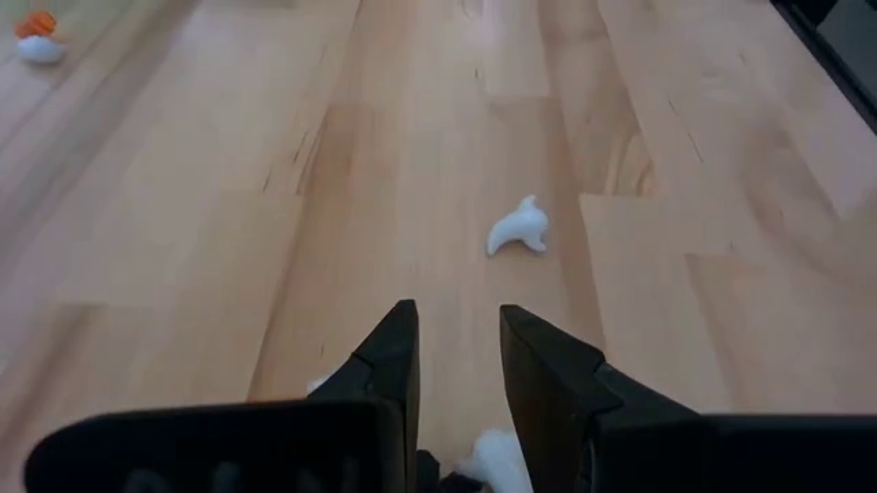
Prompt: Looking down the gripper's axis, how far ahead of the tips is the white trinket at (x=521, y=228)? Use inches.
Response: 3.9 inches

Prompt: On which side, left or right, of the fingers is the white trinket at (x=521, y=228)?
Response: Right

